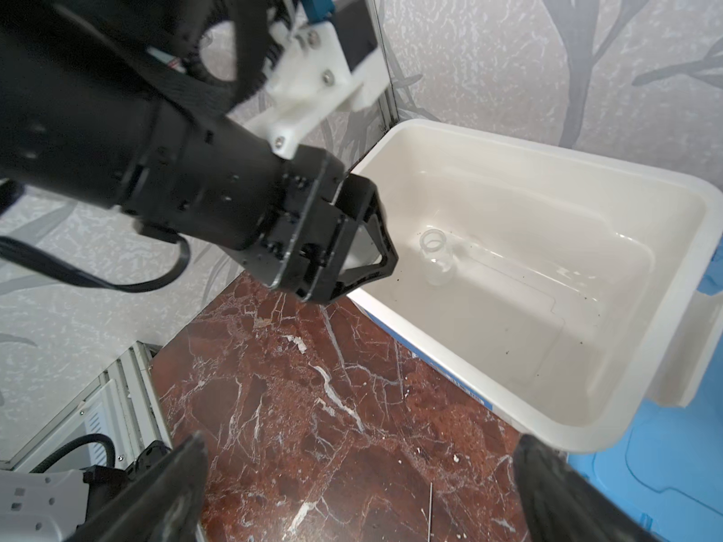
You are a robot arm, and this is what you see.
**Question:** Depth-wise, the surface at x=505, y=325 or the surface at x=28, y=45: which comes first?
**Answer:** The surface at x=28, y=45

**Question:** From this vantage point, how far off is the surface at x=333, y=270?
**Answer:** Approx. 15.6 centimeters

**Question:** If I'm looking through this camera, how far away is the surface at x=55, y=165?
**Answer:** Approx. 9.8 centimeters

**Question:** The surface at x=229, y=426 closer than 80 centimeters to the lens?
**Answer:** Yes

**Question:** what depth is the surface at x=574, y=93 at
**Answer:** Approx. 44.7 centimeters

